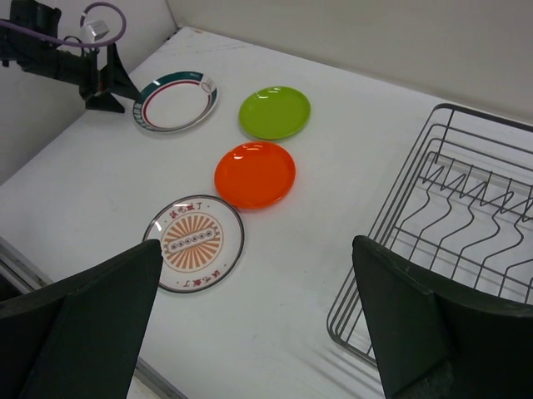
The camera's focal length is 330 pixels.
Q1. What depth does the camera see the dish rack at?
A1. Roughly 529 mm

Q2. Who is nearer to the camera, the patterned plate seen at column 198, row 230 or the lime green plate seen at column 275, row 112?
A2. The patterned plate

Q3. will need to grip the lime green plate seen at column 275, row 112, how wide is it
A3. Roughly 149 mm

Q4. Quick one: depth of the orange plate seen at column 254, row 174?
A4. Roughly 615 mm

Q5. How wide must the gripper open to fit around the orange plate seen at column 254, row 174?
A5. Roughly 150 mm

